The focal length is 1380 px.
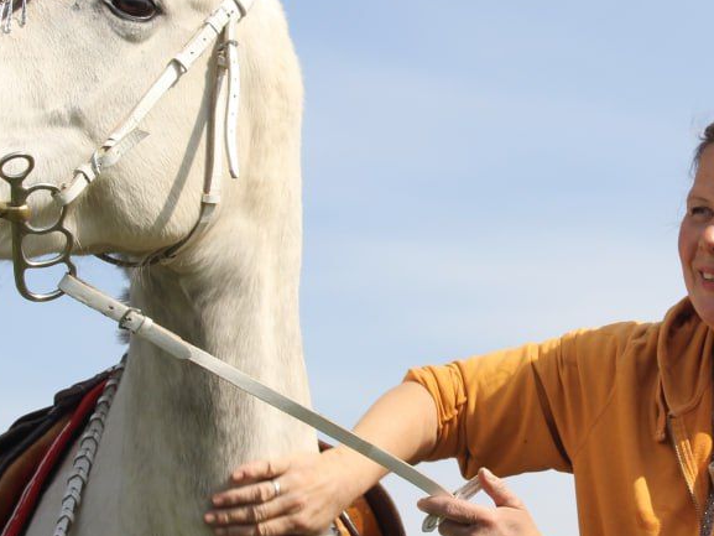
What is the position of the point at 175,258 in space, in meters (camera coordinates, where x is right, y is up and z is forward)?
(-0.36, 0.02, 2.81)

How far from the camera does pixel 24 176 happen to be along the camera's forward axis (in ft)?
8.37

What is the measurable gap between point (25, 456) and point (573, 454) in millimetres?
1367

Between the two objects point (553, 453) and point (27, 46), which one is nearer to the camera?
point (27, 46)

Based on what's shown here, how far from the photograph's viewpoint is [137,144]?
2.72m

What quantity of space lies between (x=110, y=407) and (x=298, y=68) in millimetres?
872

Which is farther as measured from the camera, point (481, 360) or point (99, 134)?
point (481, 360)

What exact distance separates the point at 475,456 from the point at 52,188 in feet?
4.36

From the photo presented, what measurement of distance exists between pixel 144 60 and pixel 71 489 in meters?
0.93

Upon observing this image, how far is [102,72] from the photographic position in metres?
2.75

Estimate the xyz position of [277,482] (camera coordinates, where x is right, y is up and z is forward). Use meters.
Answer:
(-0.16, -0.43, 2.79)

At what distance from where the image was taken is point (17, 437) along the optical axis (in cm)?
401

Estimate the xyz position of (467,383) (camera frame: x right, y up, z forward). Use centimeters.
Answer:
(27, -28, 341)

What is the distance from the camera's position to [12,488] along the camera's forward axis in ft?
11.3

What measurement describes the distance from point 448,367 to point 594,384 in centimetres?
36

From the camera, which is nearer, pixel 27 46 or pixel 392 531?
pixel 27 46

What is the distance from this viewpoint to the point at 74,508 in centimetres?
301

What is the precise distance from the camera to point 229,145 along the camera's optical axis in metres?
2.83

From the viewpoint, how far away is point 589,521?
3205 millimetres

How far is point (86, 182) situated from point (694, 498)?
1426mm

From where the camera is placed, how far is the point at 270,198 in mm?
2957
